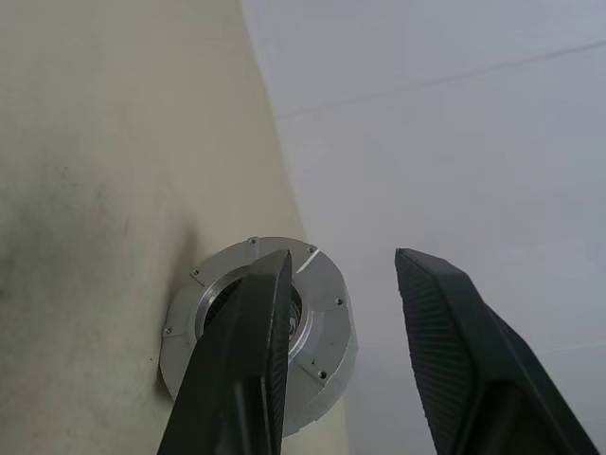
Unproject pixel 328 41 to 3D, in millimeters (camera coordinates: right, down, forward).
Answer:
(36, -288, 568)

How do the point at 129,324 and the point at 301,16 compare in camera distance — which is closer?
the point at 129,324

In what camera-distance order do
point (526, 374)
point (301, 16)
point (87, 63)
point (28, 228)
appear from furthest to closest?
point (301, 16)
point (87, 63)
point (28, 228)
point (526, 374)

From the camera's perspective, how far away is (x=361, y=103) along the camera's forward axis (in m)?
0.606

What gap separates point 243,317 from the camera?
0.231 feet

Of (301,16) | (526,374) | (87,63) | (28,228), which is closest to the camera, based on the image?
(526,374)

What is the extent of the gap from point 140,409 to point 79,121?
0.107 metres

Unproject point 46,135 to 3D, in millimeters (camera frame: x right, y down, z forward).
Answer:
(-83, -30, 118)

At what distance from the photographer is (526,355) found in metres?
0.064

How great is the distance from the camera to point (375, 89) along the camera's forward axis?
59.6cm

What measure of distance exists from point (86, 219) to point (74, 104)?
0.043m

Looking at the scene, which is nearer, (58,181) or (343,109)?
(58,181)

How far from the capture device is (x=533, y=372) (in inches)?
2.43

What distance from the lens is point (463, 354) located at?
64mm

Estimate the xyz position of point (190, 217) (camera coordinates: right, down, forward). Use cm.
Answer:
(-6.5, -0.7, 21.3)

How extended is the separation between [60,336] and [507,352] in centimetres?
11.5

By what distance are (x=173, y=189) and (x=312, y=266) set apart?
0.091 meters

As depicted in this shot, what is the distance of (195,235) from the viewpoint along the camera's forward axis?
0.700 ft

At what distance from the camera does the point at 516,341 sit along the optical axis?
0.214ft

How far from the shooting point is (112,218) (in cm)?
14.3

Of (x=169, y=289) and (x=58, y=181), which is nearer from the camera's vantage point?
(x=58, y=181)

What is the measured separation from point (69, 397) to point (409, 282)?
101mm

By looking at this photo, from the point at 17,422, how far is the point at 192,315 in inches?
2.76
